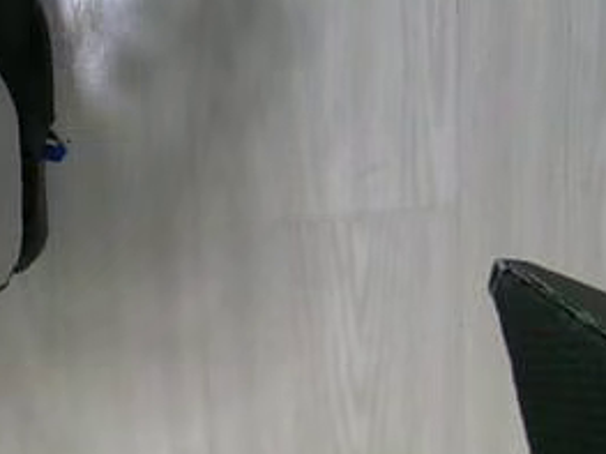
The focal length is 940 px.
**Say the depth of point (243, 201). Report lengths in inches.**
Approx. 26.8 in.

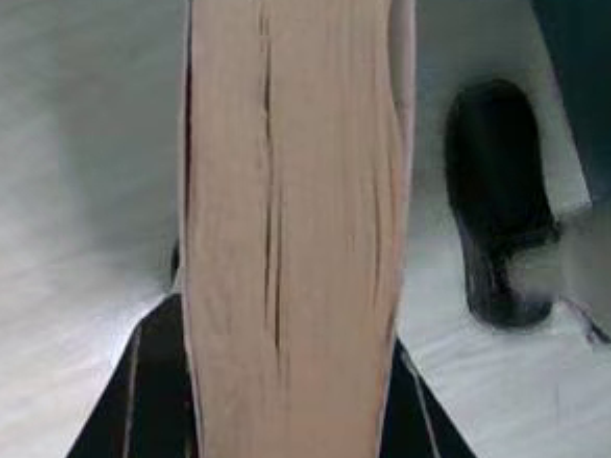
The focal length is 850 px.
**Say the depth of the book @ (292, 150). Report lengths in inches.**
Approx. 2.8 in.

